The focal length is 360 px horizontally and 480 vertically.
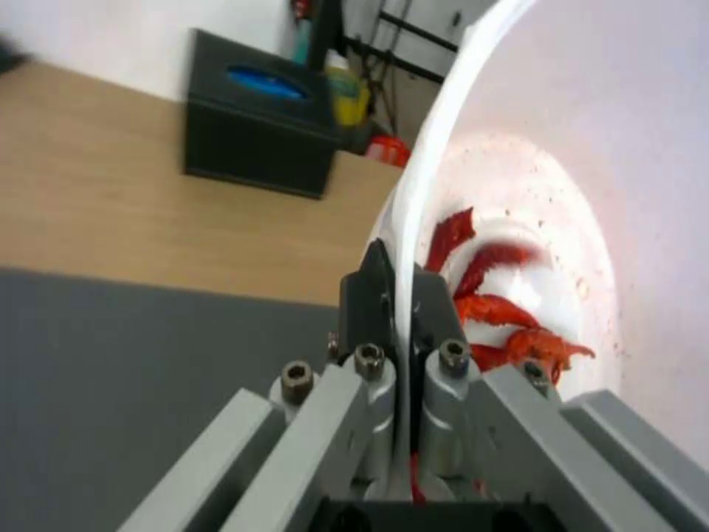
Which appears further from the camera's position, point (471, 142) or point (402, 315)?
point (471, 142)

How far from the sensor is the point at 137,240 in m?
0.417

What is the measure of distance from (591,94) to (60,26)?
59.9cm

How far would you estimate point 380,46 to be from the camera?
2.871 m

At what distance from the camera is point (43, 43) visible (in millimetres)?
469

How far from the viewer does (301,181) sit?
51.0cm

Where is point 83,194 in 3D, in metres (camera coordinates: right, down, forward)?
(-0.322, -0.066, 0.420)

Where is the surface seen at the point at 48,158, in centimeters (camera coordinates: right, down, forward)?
(-36.9, -9.9, 42.7)

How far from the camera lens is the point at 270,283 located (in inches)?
18.00

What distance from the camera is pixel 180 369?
0.364 metres

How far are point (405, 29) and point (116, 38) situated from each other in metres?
2.747

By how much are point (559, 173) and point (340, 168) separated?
0.452 meters

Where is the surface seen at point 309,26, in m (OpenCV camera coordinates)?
(-0.084, -0.333, 0.655)

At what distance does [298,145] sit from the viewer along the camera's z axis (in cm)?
47.4

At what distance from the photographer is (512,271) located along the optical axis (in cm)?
21.2

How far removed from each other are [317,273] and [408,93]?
2640 mm

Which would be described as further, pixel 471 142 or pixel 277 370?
pixel 277 370

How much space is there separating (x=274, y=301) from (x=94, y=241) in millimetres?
204

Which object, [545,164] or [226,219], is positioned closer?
[545,164]

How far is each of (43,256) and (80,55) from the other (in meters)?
0.243

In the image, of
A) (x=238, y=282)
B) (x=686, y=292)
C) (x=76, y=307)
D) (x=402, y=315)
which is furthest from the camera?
(x=238, y=282)

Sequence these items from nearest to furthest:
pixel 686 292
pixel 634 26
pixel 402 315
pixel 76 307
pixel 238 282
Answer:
1. pixel 402 315
2. pixel 634 26
3. pixel 686 292
4. pixel 76 307
5. pixel 238 282

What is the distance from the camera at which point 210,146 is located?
45.1 cm
